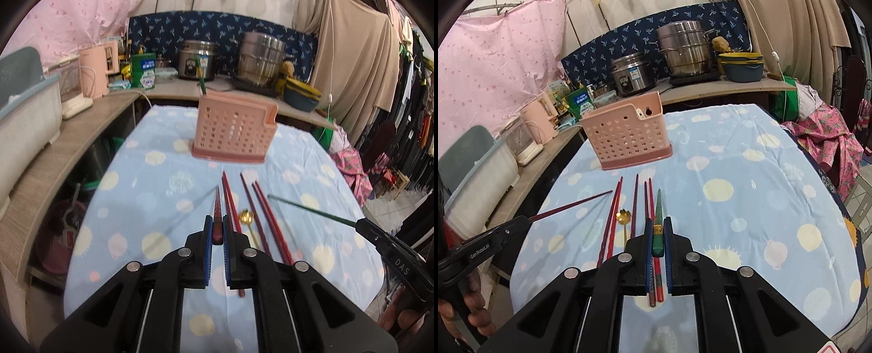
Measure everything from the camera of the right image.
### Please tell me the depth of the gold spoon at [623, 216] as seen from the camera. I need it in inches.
I'd estimate 11.5 in.

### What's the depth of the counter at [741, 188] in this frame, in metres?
Looks like 0.268 m.

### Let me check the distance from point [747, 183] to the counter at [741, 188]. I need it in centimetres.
It's about 1.7 cm.

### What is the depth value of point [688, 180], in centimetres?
Depth: 32.1 cm.

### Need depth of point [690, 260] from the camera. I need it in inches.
Around 2.7 in.

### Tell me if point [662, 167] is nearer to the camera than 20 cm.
No.

